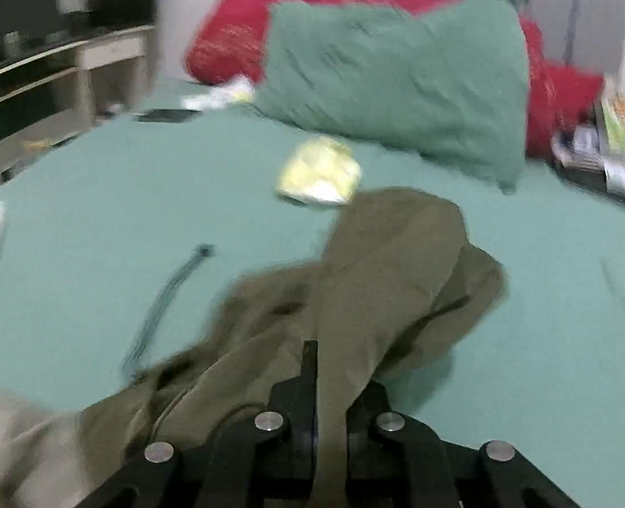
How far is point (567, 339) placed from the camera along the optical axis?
11.46 inches

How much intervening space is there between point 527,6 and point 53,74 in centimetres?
190.6

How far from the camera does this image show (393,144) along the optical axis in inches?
25.38

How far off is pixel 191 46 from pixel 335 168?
0.832 metres

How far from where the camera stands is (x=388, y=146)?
2.122 feet

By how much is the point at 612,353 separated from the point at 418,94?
54.0 centimetres

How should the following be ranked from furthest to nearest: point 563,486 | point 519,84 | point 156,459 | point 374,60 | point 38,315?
point 374,60, point 519,84, point 38,315, point 563,486, point 156,459

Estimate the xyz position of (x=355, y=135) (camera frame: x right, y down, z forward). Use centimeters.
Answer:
(8.5, -23.6, 67.0)

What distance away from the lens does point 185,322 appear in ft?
1.006

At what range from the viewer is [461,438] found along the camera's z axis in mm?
223

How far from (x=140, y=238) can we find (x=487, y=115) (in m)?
0.604

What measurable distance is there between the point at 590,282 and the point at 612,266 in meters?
0.090

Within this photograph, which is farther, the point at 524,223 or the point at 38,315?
the point at 524,223

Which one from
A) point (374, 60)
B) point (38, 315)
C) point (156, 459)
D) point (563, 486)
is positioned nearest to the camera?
point (156, 459)

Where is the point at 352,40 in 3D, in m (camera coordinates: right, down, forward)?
(0.085, -0.475, 0.672)

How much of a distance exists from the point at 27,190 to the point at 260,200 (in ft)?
1.647

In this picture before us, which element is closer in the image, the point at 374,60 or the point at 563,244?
the point at 563,244

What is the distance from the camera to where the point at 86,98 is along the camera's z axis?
1.193 metres

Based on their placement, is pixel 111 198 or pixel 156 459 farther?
pixel 111 198

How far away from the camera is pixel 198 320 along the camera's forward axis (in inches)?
12.14

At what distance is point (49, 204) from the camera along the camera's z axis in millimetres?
469

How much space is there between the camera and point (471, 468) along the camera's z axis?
0.204 feet

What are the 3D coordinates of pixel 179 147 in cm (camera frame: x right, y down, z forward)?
(-25.9, -20.9, 62.9)
